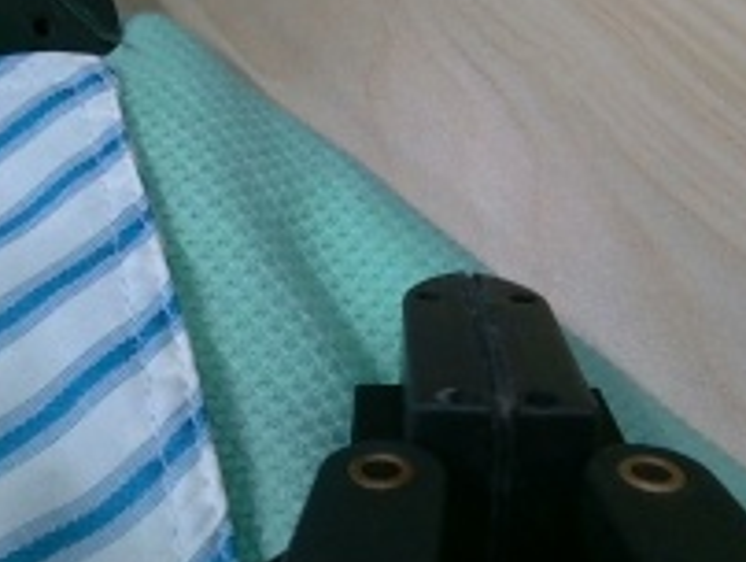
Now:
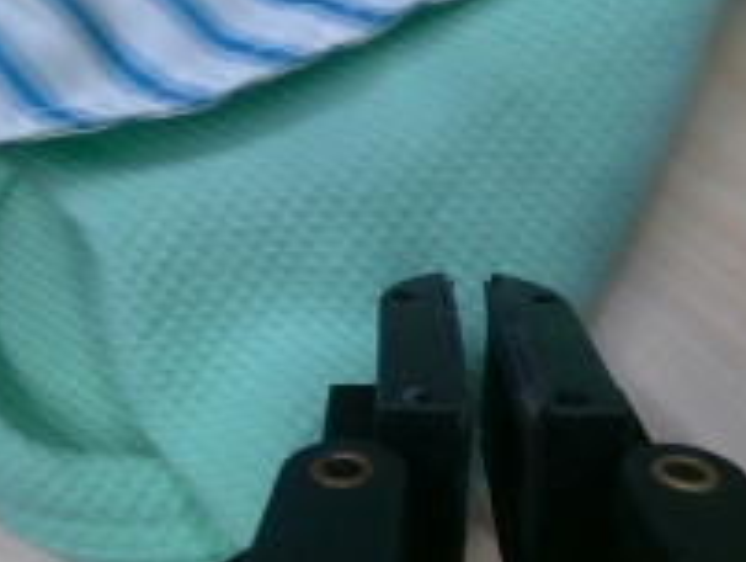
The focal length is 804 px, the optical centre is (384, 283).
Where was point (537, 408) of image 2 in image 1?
on the gripper
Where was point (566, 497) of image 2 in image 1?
on the gripper
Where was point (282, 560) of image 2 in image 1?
on the gripper
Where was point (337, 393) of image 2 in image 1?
on the gripper
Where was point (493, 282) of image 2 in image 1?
on the gripper
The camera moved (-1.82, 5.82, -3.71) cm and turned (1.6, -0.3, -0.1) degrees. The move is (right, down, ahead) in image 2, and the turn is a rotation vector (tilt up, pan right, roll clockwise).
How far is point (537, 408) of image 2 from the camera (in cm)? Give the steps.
Same point in image 1: it moves with the camera, so can't triangulate
Estimated depth ≈ 7.3 cm
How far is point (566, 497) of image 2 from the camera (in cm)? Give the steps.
Same point in image 1: it moves with the camera, so can't triangulate
Estimated depth ≈ 7.1 cm
